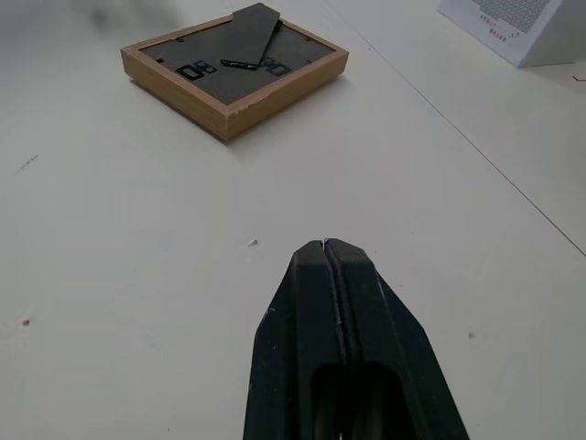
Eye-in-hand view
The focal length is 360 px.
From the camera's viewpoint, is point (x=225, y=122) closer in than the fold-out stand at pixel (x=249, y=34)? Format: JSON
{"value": true}

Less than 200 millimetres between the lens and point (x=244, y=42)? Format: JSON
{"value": false}

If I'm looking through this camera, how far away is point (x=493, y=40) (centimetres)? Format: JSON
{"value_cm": 45.6}

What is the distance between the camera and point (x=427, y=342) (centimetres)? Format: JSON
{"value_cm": 6.4}

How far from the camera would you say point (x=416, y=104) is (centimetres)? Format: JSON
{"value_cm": 33.9}

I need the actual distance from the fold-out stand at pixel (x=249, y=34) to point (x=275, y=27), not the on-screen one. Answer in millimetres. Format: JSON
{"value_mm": 34}

